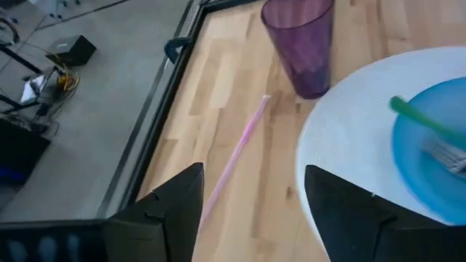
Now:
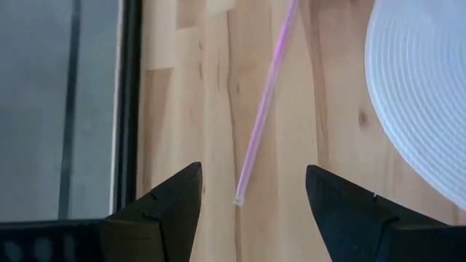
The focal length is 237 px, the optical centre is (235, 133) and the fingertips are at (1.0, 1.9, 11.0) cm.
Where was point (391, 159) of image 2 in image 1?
[300, 229]
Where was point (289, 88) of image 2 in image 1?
[245, 163]
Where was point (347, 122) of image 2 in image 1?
[279, 193]
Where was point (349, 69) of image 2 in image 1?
[287, 157]
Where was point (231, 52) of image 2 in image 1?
[216, 134]
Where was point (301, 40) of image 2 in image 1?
[260, 132]
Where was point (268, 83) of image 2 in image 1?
[233, 157]
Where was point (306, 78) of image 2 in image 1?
[258, 158]
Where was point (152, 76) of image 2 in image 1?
[165, 143]
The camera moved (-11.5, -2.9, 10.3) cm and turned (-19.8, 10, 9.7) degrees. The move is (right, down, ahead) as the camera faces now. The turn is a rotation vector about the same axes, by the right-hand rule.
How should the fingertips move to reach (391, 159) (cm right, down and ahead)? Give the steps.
Match in image 1: (300, 229)
Lens distortion: small
Corrected for the turn = (300, 229) rotated by (19.8, -10, -9.7) degrees = (261, 133)
Parallax in x = 261 - 391 = -130 px
Pixels from centre = 261 - 235 = 26 px
Depth = (focal length * move right - pixels from centre * move ahead) / parallax = (237 * (-11.5) - 26 * 10.3) / (-130) = (-2725.5 - 267.8) / (-130) = -2993.3 / (-130) = 23.0 cm
Right of the camera: about 15.3 cm
Down from the camera: about 2.6 cm
Offset = (right, down, depth) - fingertips = (15.3, 2.6, 23.0) - (1.0, 1.9, 11.0) = (14.3, 0.7, 12.0) cm
Between the fingers? no
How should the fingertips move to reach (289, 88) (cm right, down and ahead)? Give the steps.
Match in image 1: (245, 163)
Lens distortion: small
Corrected for the turn = (245, 163) rotated by (19.8, -10, -9.7) degrees = (201, 82)
Parallax in x = 201 - 289 = -88 px
Pixels from centre = 201 - 235 = -34 px
Depth = (focal length * move right - pixels from centre * move ahead) / parallax = (237 * (-11.5) - (-34) * 10.3) / (-88) = (-2725.5 - (-350.2)) / (-88) = -2375.3 / (-88) = 27.0 cm
Right of the camera = (x - centre x) * depth / focal length = (289 - 235) * 27.0 / 237 = 6.2 cm
Down from the camera = (y - centre y) * depth / focal length = (88 - 133) * 27.0 / 237 = -5.1 cm
Offset = (right, down, depth) - fingertips = (6.2, -5.1, 27.0) - (1.0, 1.9, 11.0) = (5.2, -7.0, 16.0) cm
Between the fingers? no
